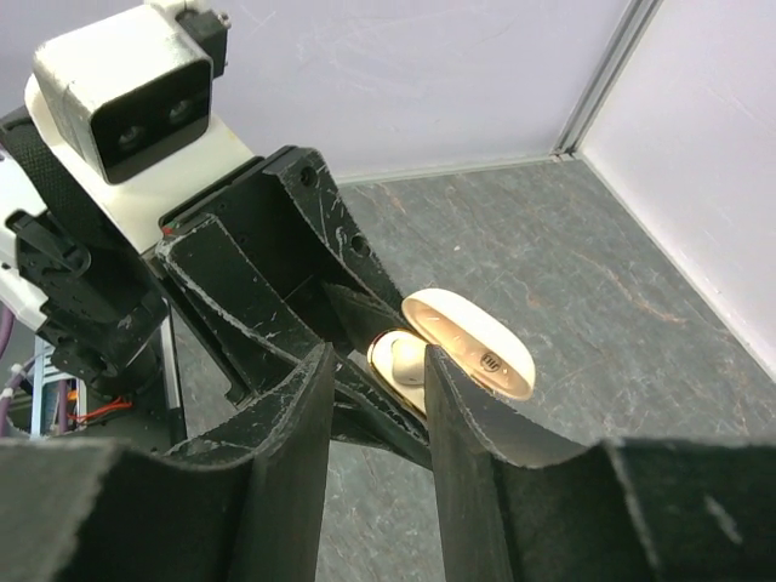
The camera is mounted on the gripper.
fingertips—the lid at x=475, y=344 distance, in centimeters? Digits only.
3.6
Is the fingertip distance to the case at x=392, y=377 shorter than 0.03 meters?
yes
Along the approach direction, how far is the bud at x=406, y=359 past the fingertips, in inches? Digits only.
0.3
